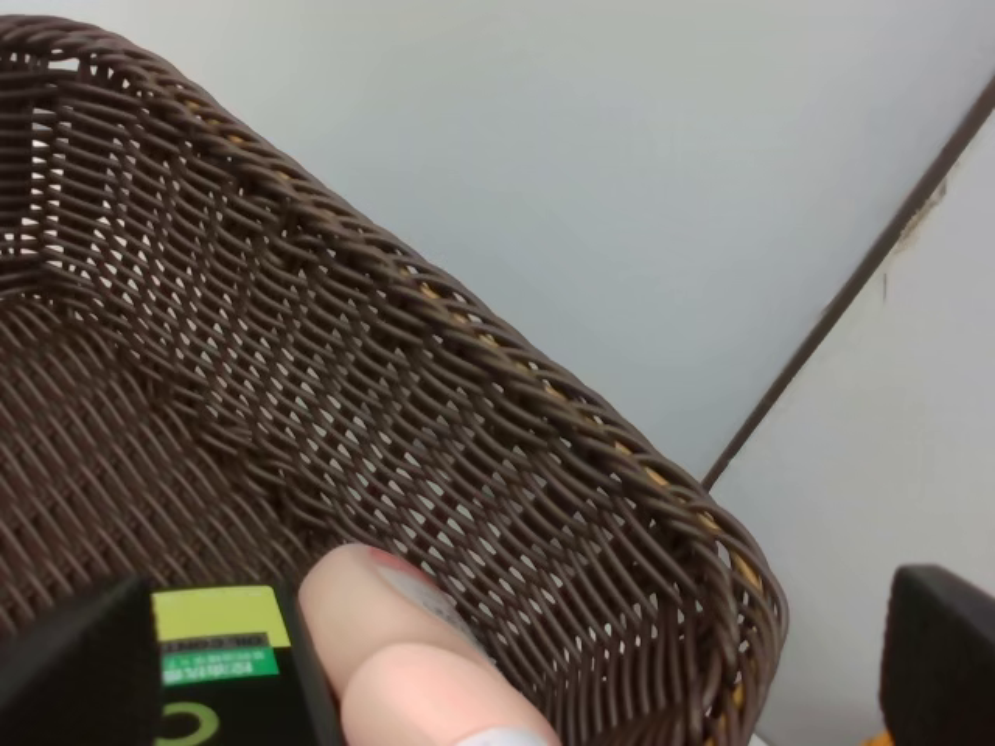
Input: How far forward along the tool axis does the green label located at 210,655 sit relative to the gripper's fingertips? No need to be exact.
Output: About 0.07 m.
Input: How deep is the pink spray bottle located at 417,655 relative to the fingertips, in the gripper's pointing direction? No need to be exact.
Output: About 0.06 m.
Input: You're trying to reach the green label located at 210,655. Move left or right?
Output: Left.
